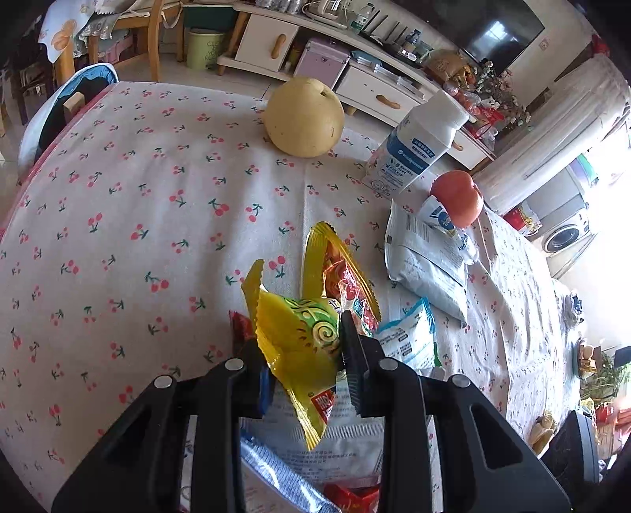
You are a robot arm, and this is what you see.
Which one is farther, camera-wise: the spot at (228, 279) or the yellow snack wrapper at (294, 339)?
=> the spot at (228, 279)
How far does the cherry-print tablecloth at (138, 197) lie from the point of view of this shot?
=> 0.153 m
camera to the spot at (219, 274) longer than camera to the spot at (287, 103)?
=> no
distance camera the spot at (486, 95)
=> 0.974 m
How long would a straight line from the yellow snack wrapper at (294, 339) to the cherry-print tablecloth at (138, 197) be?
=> 0.167 m
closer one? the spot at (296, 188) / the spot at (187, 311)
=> the spot at (187, 311)
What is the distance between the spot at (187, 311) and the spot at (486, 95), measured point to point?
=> 1.810 m
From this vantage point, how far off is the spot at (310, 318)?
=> 0.096 m
